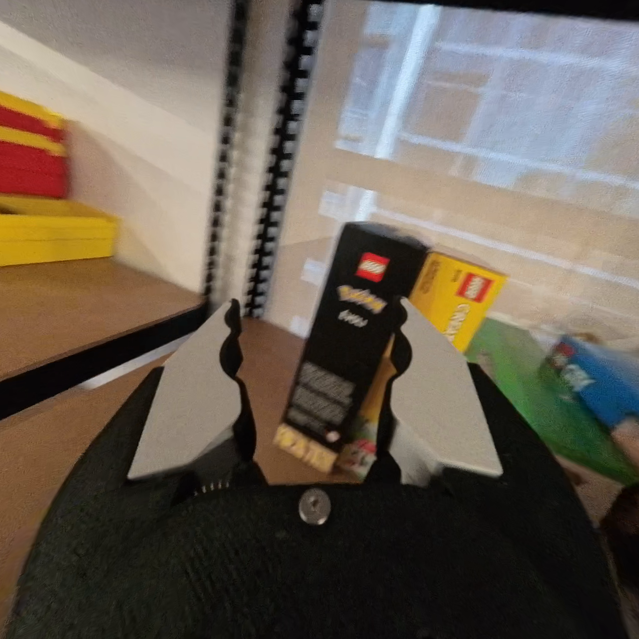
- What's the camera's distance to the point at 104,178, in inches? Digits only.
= 26.3
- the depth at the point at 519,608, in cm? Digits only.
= 3.9
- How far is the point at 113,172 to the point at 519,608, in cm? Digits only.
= 90.4
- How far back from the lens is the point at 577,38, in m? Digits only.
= 0.336
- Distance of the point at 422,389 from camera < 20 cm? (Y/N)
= Y
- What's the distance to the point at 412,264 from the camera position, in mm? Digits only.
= 213
